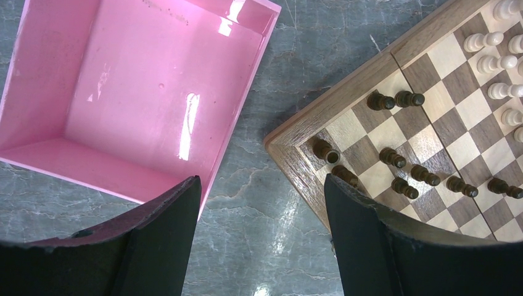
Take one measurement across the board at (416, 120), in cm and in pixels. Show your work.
Physical span: about 21.4 cm
Edges: (288, 120), (499, 120)
Apparent span = 499 - 288 = 211 px
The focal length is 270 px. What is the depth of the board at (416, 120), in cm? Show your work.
Depth = focal length * physical span / apparent span = 270 * 21.4 / 211 = 27.4 cm
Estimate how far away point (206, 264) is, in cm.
29.4
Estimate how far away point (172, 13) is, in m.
0.235
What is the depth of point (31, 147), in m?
0.208
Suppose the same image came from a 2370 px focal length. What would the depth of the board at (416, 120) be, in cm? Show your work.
Depth = focal length * physical span / apparent span = 2370 * 21.4 / 211 = 240.4 cm
